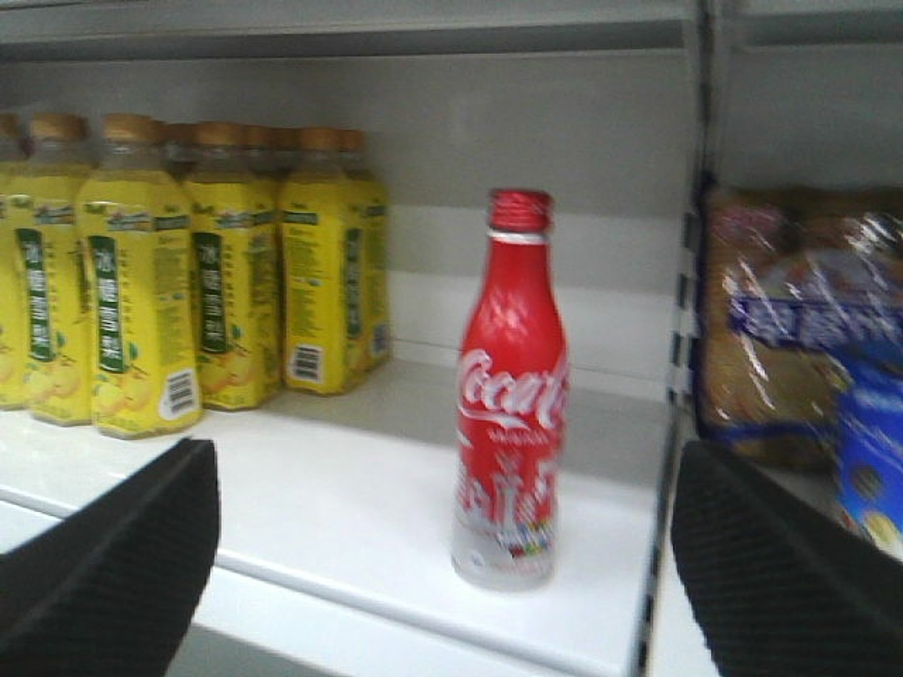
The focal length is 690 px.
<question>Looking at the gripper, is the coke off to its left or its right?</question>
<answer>right</answer>
